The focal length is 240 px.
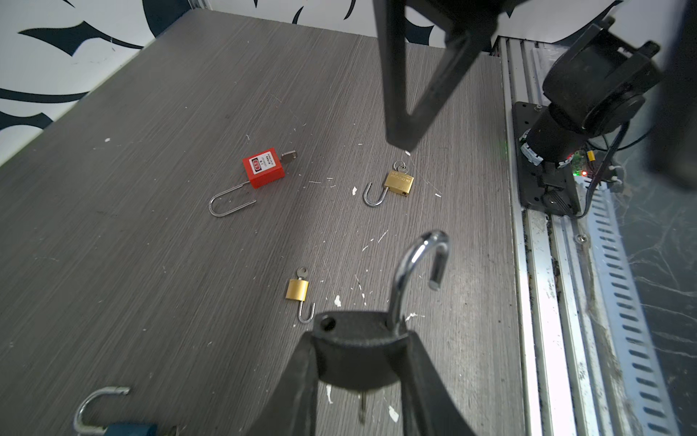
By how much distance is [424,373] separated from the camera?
71 millimetres

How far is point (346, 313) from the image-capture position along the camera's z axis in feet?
0.29

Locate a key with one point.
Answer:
[362, 410]

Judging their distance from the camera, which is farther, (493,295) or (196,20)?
(196,20)

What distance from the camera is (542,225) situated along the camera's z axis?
316 mm

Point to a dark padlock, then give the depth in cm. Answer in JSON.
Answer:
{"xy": [358, 347], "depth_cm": 8.0}

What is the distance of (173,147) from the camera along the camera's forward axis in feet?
1.22

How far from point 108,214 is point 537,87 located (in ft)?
2.31

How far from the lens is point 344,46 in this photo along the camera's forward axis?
1.686ft

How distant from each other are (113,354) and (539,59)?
779 mm

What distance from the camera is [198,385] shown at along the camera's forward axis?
0.23m

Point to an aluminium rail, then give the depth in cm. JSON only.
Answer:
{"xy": [539, 282], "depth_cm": 28.0}

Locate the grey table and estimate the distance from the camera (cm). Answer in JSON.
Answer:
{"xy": [151, 226], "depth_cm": 30.7}

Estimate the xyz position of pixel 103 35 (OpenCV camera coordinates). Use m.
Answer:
(-0.487, -0.307, 0.465)

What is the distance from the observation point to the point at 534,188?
332mm

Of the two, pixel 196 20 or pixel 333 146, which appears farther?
pixel 196 20

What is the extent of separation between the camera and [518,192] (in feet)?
1.12

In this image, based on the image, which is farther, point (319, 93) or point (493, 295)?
point (319, 93)

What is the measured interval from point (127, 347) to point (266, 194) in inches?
7.93

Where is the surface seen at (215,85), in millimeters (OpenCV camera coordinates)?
(-261, -210, 446)

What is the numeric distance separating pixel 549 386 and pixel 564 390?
0.01 metres
